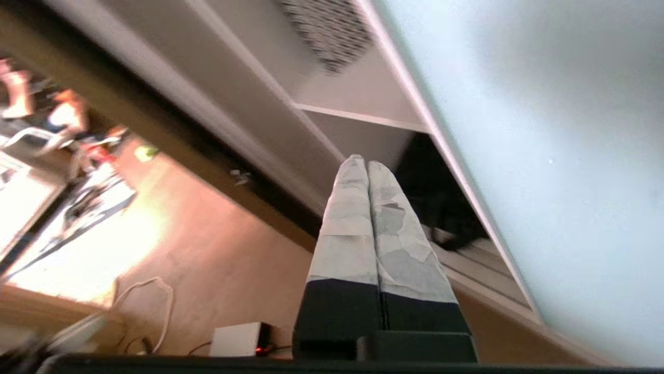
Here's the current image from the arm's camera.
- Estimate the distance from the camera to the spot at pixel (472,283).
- 30.0 inches.
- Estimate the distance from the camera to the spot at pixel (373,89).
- 21.4 inches.
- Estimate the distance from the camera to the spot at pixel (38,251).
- 111.0 inches.
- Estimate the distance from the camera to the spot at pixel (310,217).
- 41.0 inches.
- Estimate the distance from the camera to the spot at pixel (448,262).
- 32.5 inches.
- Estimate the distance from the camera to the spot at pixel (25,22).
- 19.6 inches.
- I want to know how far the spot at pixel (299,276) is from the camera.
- 45.2 inches.
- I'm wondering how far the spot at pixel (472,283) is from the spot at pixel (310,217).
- 19.6 inches.
